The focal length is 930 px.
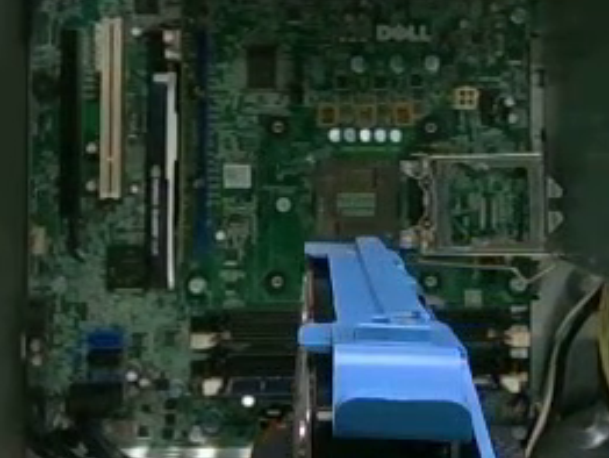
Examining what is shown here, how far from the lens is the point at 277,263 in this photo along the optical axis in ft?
1.49

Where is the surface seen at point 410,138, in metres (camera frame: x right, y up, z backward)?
(0.052, 0.045, -0.448)

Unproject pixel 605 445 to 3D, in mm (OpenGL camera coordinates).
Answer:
(149, -106, -466)

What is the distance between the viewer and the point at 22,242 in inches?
17.29

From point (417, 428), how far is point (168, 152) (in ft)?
0.89

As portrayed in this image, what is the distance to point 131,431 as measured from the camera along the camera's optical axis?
1.503 feet

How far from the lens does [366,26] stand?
44.4 cm

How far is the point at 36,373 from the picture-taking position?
45.4cm

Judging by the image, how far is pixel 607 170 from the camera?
0.36 meters

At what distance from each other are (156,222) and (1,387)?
0.10 metres

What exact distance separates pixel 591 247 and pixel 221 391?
0.592 ft

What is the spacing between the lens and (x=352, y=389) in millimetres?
122

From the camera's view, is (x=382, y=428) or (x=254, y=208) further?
(x=254, y=208)

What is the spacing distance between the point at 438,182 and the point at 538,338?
0.310ft

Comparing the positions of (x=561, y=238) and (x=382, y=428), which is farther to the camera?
(x=561, y=238)

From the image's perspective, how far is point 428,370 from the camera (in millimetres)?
126

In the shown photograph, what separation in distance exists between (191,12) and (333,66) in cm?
7.4

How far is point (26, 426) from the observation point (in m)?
0.44

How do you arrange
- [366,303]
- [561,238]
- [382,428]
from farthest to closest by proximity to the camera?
[561,238], [366,303], [382,428]

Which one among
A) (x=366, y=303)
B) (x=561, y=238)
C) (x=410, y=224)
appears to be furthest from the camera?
(x=410, y=224)

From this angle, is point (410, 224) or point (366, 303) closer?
point (366, 303)

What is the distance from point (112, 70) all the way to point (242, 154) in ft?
0.24

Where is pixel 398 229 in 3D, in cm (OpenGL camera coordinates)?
(4.6, 0.1, -45.2)
